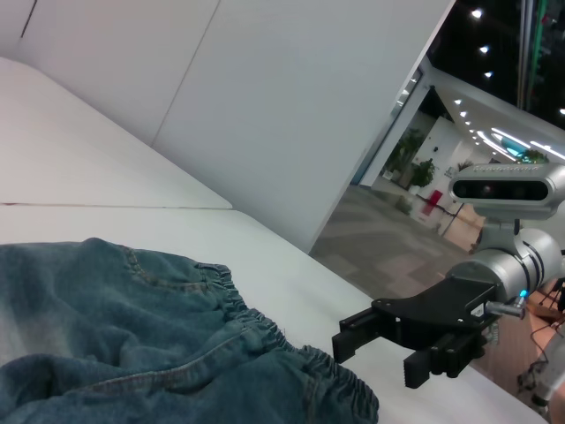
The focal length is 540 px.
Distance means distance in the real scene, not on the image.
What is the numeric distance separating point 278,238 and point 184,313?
0.421 metres

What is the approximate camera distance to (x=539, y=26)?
4149 mm

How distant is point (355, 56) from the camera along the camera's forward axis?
91.3 cm

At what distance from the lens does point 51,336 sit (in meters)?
0.350

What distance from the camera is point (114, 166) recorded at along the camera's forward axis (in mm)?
804

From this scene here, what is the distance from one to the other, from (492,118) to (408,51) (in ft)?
15.653

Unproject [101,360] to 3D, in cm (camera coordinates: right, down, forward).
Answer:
(-11.6, 9.7, 35.9)

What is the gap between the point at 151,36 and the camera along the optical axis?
1.062m

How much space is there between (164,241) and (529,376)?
89.79 inches

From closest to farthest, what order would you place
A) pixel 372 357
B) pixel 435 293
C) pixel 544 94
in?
pixel 435 293
pixel 372 357
pixel 544 94

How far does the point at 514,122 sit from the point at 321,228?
4831 mm

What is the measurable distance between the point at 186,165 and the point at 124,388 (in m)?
0.757

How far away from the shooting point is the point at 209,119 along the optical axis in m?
1.021

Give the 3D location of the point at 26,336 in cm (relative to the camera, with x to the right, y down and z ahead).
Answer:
(-15.9, 7.7, 34.5)

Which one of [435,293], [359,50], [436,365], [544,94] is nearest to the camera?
[436,365]

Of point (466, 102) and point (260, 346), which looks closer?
point (260, 346)

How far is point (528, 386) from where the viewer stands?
2.394 metres

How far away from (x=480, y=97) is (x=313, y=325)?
514.8cm

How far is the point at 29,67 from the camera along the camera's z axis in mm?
1152

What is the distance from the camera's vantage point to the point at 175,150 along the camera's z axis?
1050mm

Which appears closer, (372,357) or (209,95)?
(372,357)

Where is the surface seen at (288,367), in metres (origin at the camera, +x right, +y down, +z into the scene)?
(0.010, 0.129, 0.454)

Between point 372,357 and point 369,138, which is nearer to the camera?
point 372,357
